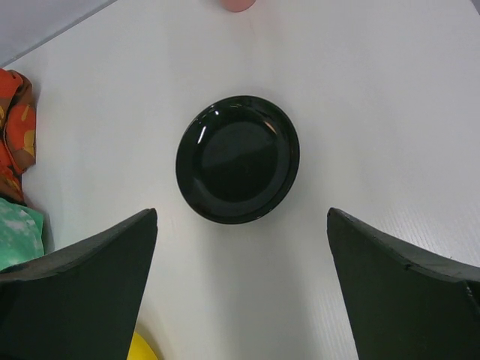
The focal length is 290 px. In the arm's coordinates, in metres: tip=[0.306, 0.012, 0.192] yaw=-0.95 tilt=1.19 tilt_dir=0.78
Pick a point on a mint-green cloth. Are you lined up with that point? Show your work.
Mint-green cloth: at (20, 223)
Where the gripper would land if it went straight down: (303, 240)
Error right in the picture ≈ -0.381 m
Error up in the picture ≈ 0.031 m
Picture right, in the arm's axes = (cos(yaw), sin(yaw)) = (cos(-0.95), sin(-0.95)) = (0.582, -0.813)
Picture up, in the arm's axes = (-sin(yaw), cos(yaw)) = (0.813, 0.582)
Move = error right * picture right + error up * picture up = -0.381 * (0.582, -0.813) + 0.031 * (0.813, 0.582) = (-0.197, 0.328) m
New position = tip + move = (0.306, 0.012) + (-0.197, 0.328) = (0.109, 0.340) m
Distance to move = sqrt((-0.197)^2 + 0.328^2) = 0.383 m
Lined up (within 0.02 m)? 0.383 >= 0.02, so no
